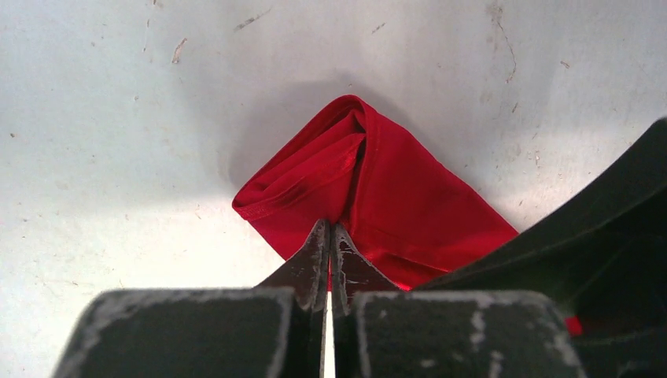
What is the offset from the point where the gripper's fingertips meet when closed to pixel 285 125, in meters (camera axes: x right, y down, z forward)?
(-0.022, -0.049, 0.013)

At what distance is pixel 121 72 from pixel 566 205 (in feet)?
0.602

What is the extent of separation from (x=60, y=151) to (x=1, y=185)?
0.089 ft

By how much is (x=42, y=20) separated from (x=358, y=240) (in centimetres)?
15.6

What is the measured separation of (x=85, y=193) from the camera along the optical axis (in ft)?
0.490

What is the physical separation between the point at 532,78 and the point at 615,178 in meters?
0.096

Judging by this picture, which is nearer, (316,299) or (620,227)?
(316,299)

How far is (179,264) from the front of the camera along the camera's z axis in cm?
17.2

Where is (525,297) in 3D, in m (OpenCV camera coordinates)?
(0.019, 0.011, 0.034)

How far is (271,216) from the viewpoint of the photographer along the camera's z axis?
0.157 meters

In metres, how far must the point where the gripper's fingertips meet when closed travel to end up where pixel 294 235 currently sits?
0.021

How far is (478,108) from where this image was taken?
186 millimetres

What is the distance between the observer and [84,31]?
0.130 m

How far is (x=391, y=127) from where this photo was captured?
6.29 inches

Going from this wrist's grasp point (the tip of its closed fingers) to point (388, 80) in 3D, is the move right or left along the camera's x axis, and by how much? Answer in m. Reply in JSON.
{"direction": "right", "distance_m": 0.028}

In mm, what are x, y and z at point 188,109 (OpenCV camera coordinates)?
(-65, -36, 149)

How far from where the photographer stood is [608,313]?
0.133 metres

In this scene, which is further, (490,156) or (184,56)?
(490,156)

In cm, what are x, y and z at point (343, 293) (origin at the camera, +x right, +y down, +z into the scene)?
(0.2, 2.3, 7.5)

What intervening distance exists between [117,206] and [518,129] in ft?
0.712

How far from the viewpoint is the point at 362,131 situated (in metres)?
0.155

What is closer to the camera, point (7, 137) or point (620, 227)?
point (620, 227)

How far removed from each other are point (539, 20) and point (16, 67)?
24.0 cm

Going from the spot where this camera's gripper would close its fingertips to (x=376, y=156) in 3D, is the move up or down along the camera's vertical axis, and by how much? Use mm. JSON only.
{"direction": "up", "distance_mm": 33}

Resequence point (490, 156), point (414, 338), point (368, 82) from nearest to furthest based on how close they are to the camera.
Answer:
point (414, 338), point (368, 82), point (490, 156)

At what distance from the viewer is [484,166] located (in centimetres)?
20.0

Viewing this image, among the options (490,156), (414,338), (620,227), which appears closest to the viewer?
(414,338)
